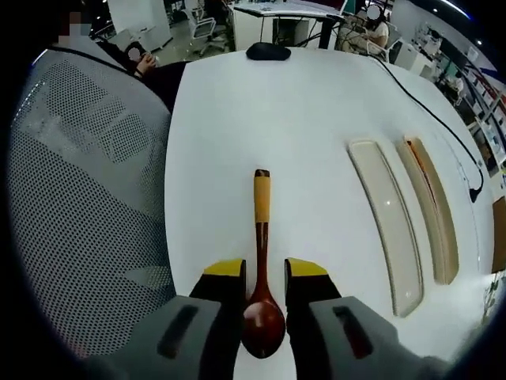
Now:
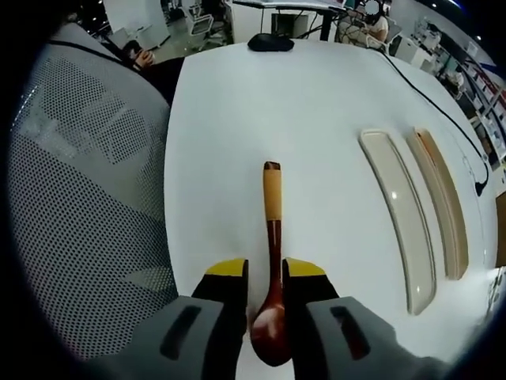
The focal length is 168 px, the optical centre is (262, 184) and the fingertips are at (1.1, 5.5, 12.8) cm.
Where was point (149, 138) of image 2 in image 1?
[150, 141]
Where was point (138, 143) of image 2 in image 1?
[140, 146]
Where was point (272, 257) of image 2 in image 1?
[259, 255]
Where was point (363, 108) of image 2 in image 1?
[354, 118]
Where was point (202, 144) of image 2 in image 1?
[200, 150]
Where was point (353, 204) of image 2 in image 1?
[338, 210]
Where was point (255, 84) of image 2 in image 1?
[251, 94]
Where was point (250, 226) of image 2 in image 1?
[241, 227]
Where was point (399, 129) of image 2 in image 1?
[390, 137]
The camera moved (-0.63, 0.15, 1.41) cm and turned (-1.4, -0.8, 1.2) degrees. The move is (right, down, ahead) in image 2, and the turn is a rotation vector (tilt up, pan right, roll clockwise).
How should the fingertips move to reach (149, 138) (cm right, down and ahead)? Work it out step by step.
In image 1: (150, 141)
Lens distortion: too large to triangulate
Estimated depth ≈ 17.8 cm
Right of the camera ≈ -14.9 cm
Down from the camera ≈ -6.2 cm
Offset = (right, down, depth) - fingertips = (-14.9, -6.2, 17.8) - (1.1, 5.5, 12.8) = (-16.0, -11.7, 5.0) cm
Would the fingertips close on that exact spot? no
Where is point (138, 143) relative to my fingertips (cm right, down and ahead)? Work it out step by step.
In image 1: (140, 146)
Lens distortion: too large to triangulate
Estimated depth ≈ 16.0 cm
Right of the camera ≈ -15.1 cm
Down from the camera ≈ -5.1 cm
Offset = (right, down, depth) - fingertips = (-15.1, -5.1, 16.0) - (1.1, 5.5, 12.8) = (-16.2, -10.6, 3.2) cm
Would the fingertips close on that exact spot? no
